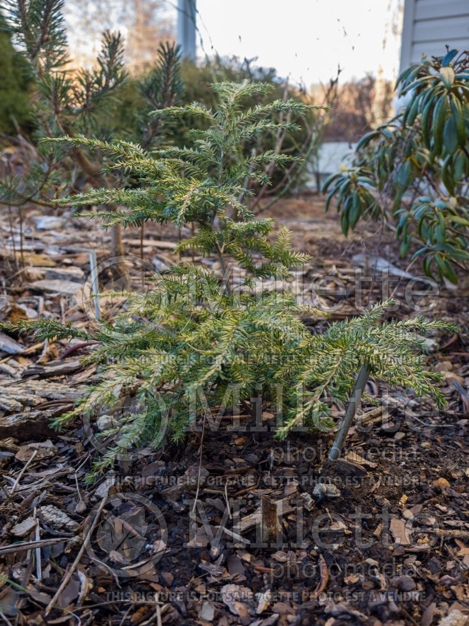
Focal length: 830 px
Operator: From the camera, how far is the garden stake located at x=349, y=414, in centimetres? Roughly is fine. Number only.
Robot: 100
